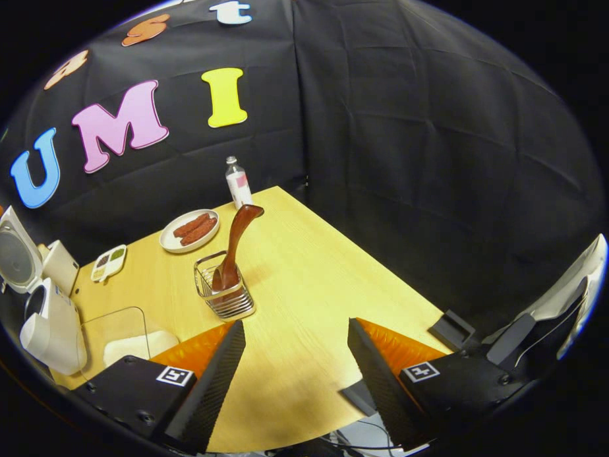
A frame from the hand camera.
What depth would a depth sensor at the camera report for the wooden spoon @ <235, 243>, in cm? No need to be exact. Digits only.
29
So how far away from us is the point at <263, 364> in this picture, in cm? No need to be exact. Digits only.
25
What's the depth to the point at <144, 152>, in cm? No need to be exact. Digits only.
55
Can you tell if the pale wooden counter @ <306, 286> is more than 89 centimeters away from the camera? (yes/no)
No
